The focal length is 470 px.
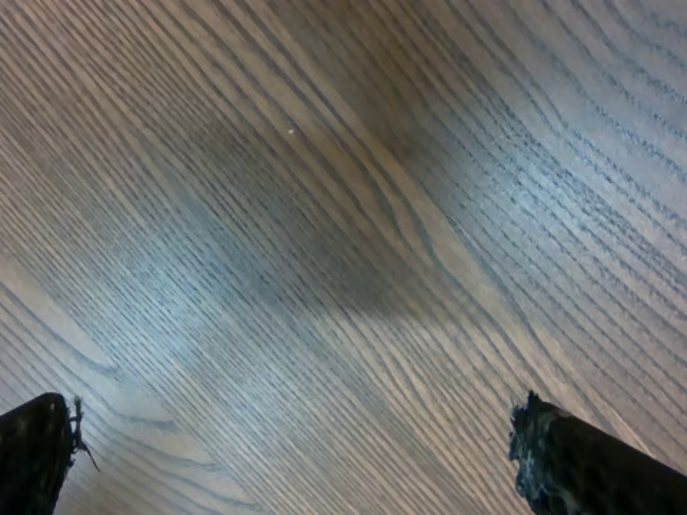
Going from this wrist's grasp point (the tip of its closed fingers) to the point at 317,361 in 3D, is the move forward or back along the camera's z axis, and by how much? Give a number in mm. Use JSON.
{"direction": "forward", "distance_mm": 111}

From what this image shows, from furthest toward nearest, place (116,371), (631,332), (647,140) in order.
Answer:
(116,371) → (631,332) → (647,140)

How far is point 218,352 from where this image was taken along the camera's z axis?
0.687 ft

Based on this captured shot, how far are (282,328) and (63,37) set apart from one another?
148 mm

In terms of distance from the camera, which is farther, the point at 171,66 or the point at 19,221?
the point at 19,221

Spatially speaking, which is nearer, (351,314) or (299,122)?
(299,122)

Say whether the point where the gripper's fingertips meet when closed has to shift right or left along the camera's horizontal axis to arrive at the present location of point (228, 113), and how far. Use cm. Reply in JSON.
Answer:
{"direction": "left", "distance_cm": 3.5}

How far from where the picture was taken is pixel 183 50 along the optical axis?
172mm

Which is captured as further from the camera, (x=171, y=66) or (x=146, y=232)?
(x=146, y=232)

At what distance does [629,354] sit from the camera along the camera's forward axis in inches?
7.59

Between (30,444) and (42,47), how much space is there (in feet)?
0.546

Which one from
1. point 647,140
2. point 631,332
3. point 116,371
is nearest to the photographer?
point 647,140

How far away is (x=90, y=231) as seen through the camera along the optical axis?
19.7 cm

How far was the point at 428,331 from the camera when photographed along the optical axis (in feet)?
0.647

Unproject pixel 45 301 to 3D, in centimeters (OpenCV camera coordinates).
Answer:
(-14.3, 2.1, 21.0)

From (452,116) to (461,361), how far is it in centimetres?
9.9

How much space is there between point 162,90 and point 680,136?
0.187 metres

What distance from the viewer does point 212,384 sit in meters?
0.215

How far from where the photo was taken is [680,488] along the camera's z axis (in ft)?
0.215

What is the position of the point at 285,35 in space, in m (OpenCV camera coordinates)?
(-0.021, -0.081, 0.167)

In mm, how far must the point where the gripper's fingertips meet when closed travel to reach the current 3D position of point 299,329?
108

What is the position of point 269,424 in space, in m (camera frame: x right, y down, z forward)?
(-0.035, 0.079, 0.218)

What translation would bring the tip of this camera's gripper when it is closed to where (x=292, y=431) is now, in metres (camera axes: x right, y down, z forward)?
(-0.015, 0.048, 0.124)

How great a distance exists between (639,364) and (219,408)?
18.0 centimetres

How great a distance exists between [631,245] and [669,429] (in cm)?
8.3

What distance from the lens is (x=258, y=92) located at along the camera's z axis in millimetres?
174

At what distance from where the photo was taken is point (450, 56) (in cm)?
16.6
